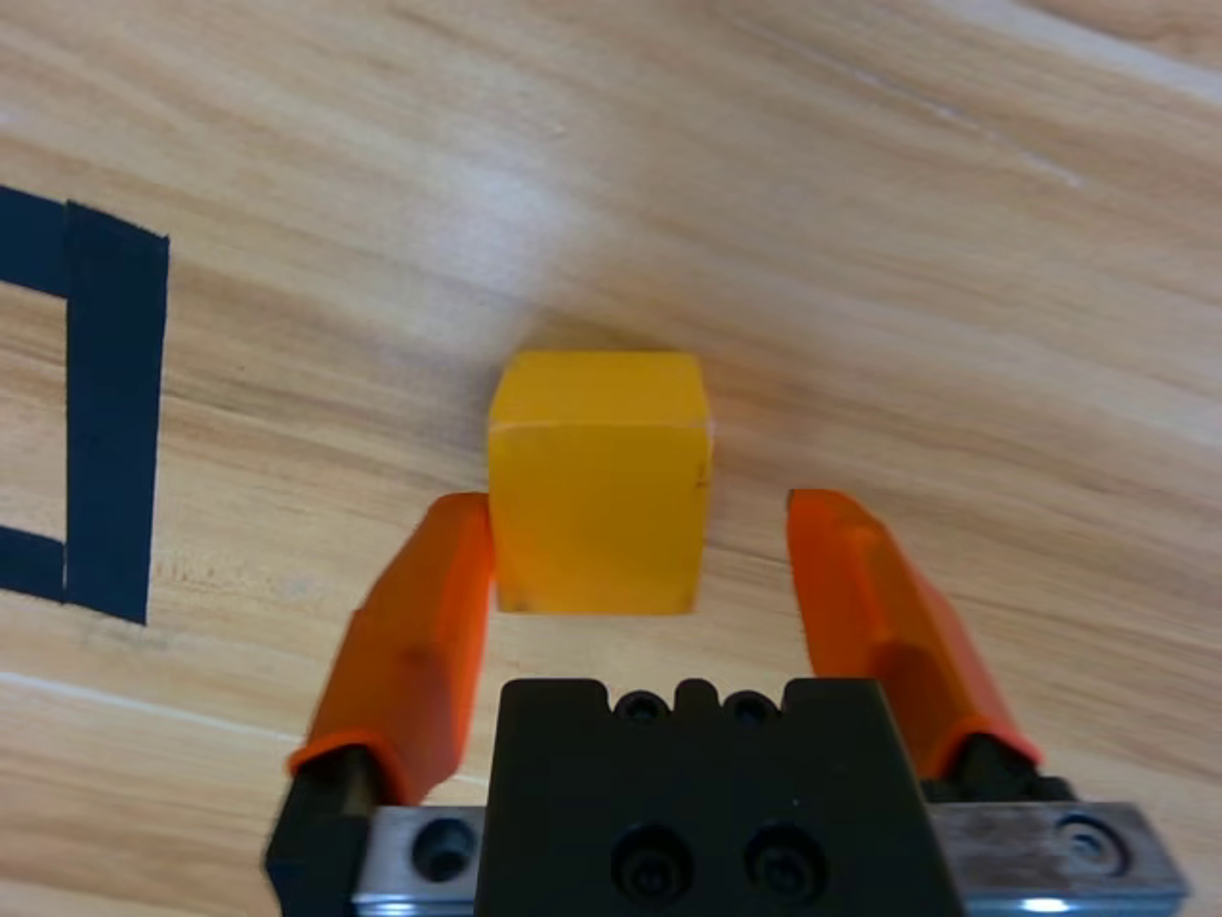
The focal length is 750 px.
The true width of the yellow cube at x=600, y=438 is 1.5 in.
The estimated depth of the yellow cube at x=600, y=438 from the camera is 4.9 in.
